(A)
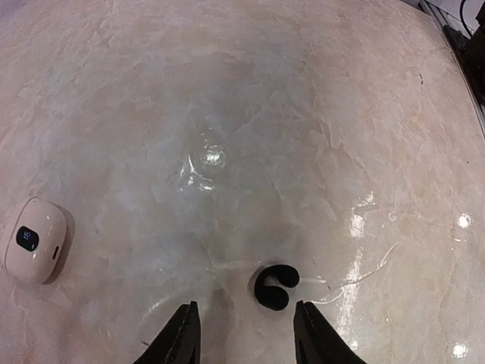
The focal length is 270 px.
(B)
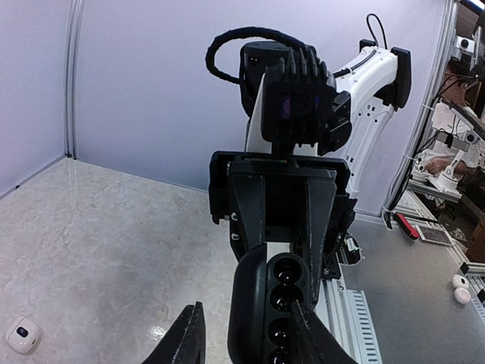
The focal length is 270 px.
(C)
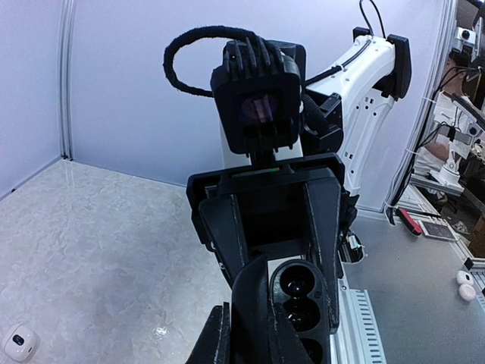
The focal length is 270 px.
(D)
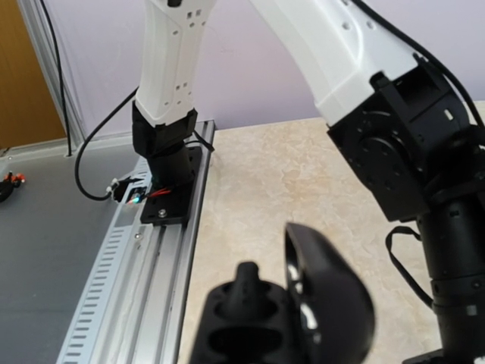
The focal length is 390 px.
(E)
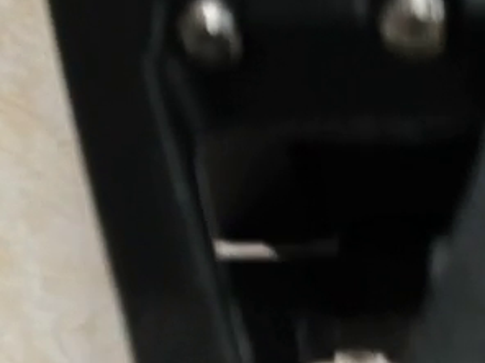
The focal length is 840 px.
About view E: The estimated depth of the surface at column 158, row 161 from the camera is 82 mm.
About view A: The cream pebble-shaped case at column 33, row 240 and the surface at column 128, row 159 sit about 84 mm from each other.
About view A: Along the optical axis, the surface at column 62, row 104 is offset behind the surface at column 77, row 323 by 64 mm.
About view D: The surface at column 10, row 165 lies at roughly 772 mm from the camera.
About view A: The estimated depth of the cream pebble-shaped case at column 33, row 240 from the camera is 121 mm.
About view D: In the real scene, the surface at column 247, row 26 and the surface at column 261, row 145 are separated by 222 mm, point to point.
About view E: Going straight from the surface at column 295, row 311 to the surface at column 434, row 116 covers 49 mm.
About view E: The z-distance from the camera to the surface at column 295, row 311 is 128 mm.
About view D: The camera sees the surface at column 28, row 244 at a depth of 533 mm.
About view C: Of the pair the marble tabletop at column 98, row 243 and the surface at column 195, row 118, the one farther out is the surface at column 195, row 118.
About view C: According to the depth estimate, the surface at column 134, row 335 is 305 mm from the camera.
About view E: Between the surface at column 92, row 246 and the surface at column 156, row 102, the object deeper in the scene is the surface at column 92, row 246.
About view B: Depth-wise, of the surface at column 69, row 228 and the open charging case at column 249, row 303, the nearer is the open charging case at column 249, row 303.
